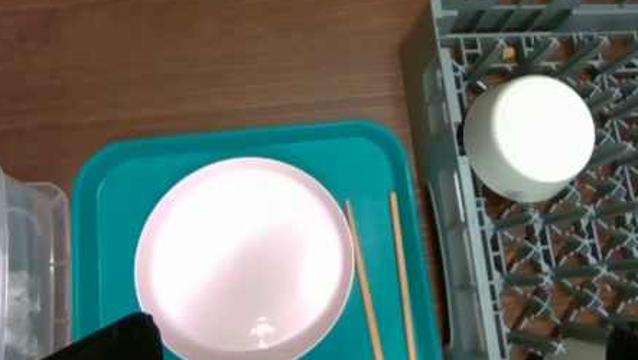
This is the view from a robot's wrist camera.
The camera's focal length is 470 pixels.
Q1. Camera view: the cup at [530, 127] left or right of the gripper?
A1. right

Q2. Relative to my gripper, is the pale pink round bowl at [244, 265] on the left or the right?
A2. left

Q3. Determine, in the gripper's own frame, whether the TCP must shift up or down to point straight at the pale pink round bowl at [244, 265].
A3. down

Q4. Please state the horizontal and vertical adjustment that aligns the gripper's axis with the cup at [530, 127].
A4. right: 123mm, down: 70mm

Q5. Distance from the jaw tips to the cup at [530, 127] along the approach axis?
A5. 308mm

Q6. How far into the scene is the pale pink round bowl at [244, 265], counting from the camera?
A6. 426mm

